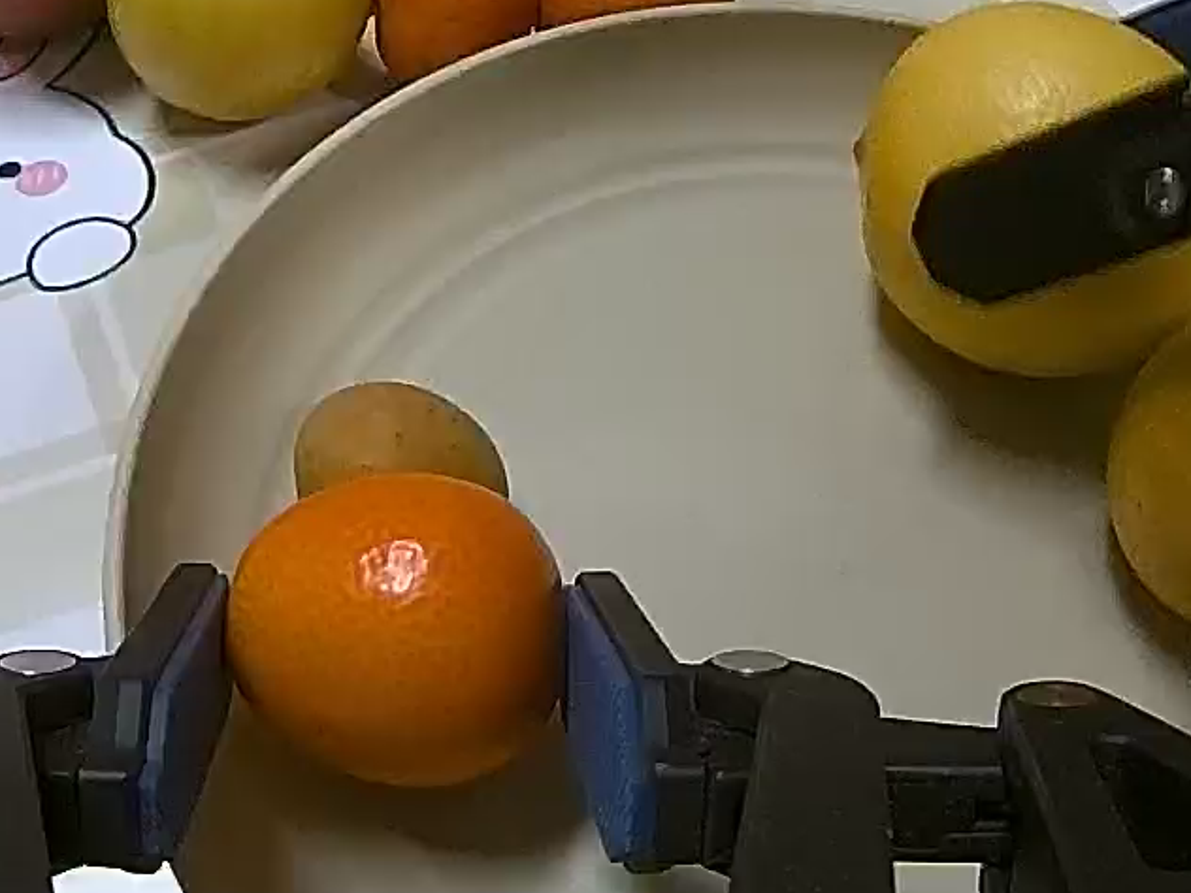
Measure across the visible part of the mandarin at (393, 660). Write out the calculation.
True size: about 3.3 cm
Opposite edges: (393, 473), (393, 788)
Size in pixels = 788 - 473 = 315 px
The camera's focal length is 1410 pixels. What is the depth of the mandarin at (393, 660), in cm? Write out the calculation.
Depth = focal length * true size / size in pixels = 1410 * 3.3 / 315 = 14.8 cm
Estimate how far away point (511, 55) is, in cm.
22.5
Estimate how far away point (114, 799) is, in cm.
9.9
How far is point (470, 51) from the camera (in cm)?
24.3
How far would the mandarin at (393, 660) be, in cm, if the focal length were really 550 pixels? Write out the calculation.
Depth = focal length * true size / size in pixels = 550 * 3.3 / 315 = 5.8 cm
